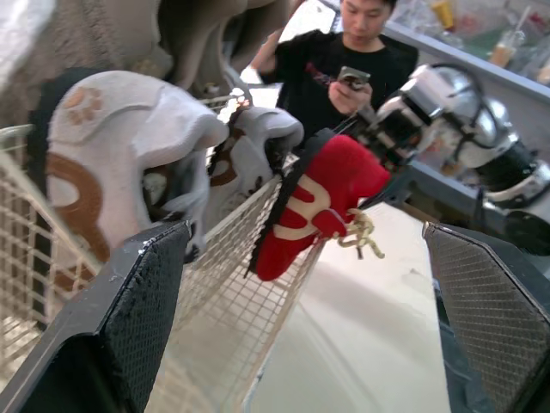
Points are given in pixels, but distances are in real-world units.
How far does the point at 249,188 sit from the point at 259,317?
14.6cm

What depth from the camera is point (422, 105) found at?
33.4 cm

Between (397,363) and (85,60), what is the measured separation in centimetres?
39.6

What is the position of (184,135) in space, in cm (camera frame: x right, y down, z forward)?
(-3.5, -2.7, 12.9)

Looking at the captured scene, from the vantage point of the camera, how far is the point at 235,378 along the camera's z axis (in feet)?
0.922

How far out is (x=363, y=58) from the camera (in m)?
0.947

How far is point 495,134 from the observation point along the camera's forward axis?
14.64 inches

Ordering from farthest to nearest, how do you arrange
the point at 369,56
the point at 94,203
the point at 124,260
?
the point at 369,56
the point at 94,203
the point at 124,260

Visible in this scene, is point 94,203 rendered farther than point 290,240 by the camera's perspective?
No

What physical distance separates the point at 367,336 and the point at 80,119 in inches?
14.57

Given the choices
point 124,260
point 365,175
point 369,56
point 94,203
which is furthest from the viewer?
point 369,56

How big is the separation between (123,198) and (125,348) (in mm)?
82

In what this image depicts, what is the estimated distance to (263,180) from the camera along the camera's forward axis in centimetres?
28.2

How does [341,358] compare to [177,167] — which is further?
[341,358]

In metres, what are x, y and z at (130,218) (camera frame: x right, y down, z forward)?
(-0.058, 0.005, 0.133)

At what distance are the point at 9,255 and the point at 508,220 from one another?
0.484 m

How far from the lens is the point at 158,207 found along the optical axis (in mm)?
152

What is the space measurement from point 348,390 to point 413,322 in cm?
17.6

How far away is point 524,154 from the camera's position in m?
0.382

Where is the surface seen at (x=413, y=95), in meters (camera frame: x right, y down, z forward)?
(0.136, -0.109, 0.334)

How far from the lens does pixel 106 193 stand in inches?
5.15

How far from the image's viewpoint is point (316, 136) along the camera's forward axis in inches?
10.98

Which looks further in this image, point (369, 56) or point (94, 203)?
point (369, 56)
